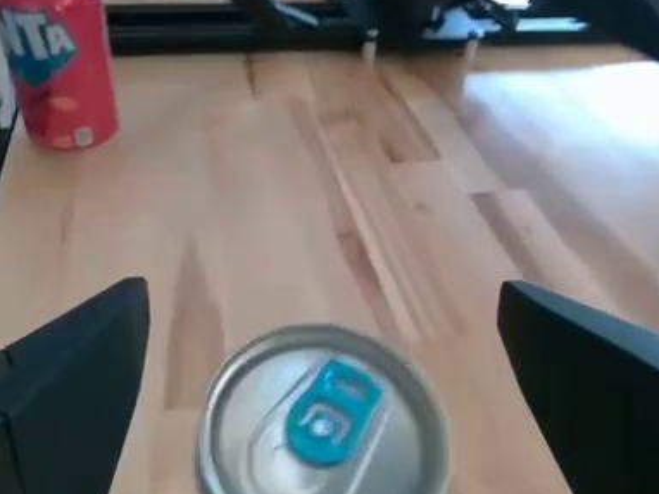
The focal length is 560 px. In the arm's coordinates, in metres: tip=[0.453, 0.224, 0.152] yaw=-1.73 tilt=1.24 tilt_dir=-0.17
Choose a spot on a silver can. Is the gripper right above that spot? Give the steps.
Silver can: pixel (321, 436)
Where the gripper would land: (329, 376)
Gap right in the image ≈ -0.003 m
Gap up in the image ≈ -0.015 m
Image right, in the arm's axes = (cos(yaw), sin(yaw)) = (cos(-1.73), sin(-1.73)) = (-0.159, -0.987)
Image up, in the arm's axes = (-sin(yaw), cos(yaw)) = (0.987, -0.159)
Move = gap right × image right + gap up × image up = -0.003 × (-0.159, -0.987) + (-0.015) × (0.987, -0.159) = (-0.014, 0.005) m
Goal = tip + move = (0.453, 0.224) + (-0.014, 0.005) = (0.439, 0.229) m
Distance to move = √((-0.014)² + 0.005²) = 0.015 m
Lined up (within 0.02 m)? 0.015 < 0.02, so yes
